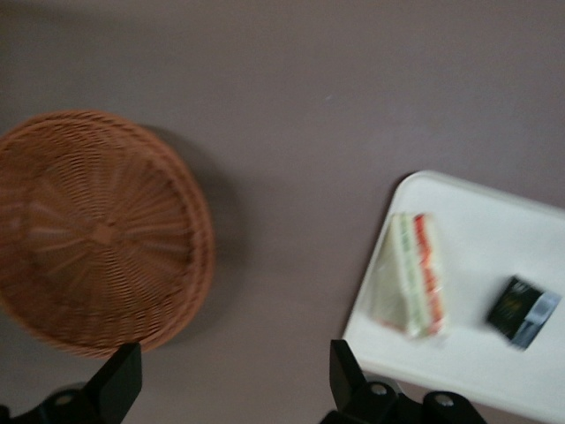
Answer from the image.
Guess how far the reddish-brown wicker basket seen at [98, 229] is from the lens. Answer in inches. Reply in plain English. Somewhere near 16.8 in.
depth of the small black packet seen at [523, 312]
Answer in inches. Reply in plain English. It's 15.4 in away.
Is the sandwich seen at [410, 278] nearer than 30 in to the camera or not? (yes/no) Yes
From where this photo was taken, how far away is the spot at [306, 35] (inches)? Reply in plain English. Its depth is about 15.3 in.
